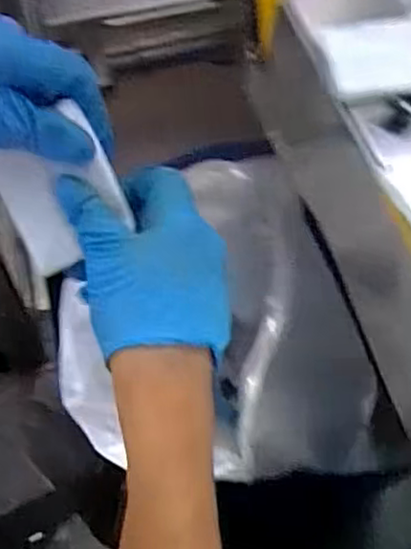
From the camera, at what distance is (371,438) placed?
87.4cm

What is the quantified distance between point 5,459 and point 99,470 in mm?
100

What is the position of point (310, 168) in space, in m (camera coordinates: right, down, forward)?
(0.125, -0.127, 0.818)

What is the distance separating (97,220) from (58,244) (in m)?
0.031

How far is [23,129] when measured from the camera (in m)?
0.378

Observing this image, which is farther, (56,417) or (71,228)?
(56,417)

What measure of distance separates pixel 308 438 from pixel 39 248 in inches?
22.32

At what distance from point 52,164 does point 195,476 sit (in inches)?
7.69

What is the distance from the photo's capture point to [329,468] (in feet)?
2.822

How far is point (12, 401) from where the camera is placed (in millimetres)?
716

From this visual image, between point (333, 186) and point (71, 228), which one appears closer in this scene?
point (71, 228)

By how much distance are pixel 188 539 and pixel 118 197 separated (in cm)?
19.7

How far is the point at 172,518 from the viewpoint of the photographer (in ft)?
1.121

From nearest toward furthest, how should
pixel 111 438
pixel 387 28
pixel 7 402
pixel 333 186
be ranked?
pixel 387 28
pixel 111 438
pixel 7 402
pixel 333 186

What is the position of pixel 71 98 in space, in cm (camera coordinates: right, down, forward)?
(-7.8, -10.2, 38.5)

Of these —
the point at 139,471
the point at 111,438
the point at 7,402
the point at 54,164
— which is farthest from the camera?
the point at 7,402

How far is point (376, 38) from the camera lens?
549 mm

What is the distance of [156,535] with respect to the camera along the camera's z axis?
13.49 inches

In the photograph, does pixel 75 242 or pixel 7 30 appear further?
pixel 75 242

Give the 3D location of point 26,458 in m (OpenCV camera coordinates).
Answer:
(-0.186, 0.192, 0.677)

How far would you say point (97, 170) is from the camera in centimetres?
39.2

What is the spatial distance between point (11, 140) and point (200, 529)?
0.240m

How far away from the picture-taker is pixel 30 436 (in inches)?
27.47
